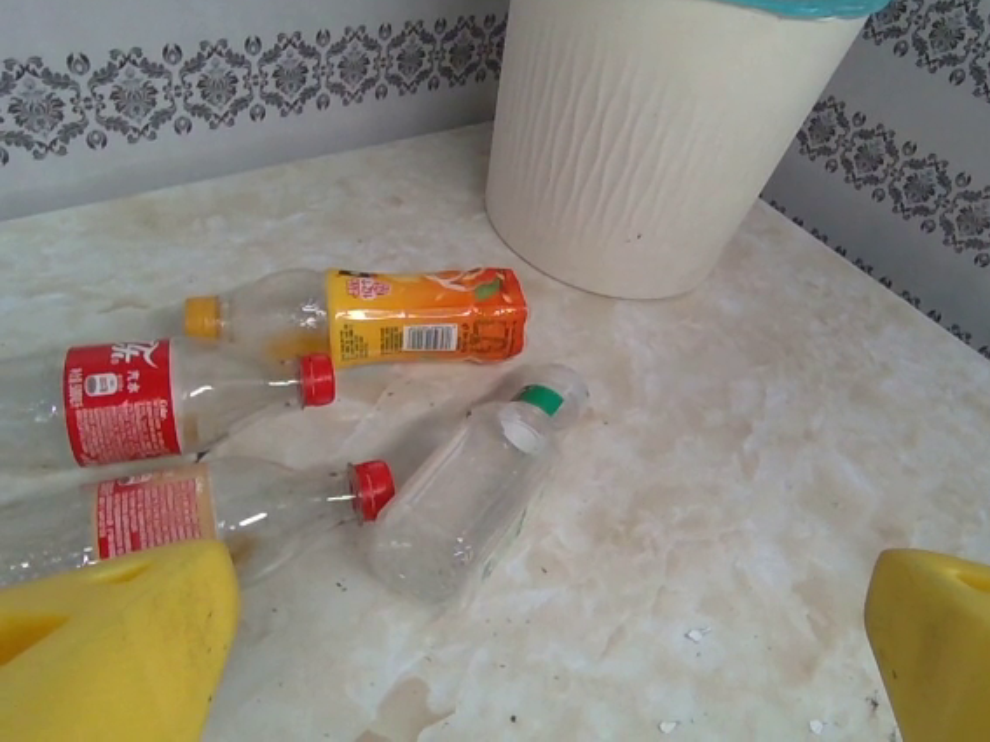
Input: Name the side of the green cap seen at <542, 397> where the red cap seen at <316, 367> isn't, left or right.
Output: right
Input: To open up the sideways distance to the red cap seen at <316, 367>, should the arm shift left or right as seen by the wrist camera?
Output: right
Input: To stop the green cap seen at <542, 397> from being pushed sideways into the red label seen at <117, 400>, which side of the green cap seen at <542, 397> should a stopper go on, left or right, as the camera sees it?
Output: left
